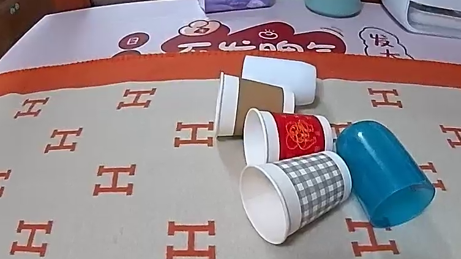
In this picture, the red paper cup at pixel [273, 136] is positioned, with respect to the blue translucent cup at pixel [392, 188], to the left.
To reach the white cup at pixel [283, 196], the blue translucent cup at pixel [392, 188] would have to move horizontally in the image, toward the left.
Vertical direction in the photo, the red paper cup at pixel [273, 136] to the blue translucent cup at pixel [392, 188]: down.
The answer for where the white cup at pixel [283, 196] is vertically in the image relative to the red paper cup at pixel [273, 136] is down.
